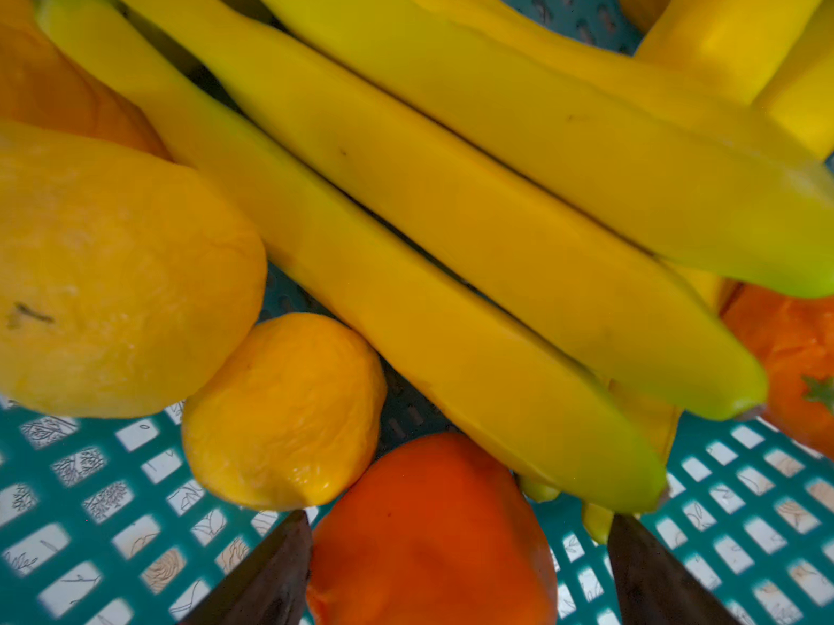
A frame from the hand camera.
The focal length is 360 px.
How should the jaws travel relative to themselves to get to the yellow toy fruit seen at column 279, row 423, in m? 0.045 metres to the left, then 0.026 metres up, then 0.010 metres forward
